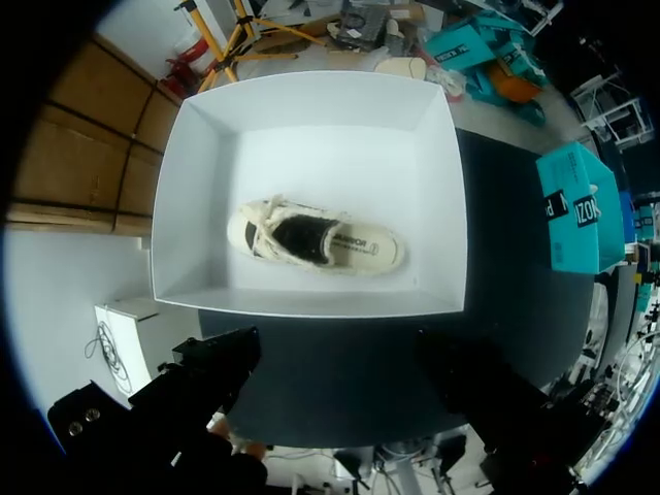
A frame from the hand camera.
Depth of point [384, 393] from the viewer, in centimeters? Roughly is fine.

35 centimeters

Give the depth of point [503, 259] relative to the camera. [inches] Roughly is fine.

14 inches

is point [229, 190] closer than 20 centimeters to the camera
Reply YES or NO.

NO

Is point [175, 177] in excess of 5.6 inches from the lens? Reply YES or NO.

YES

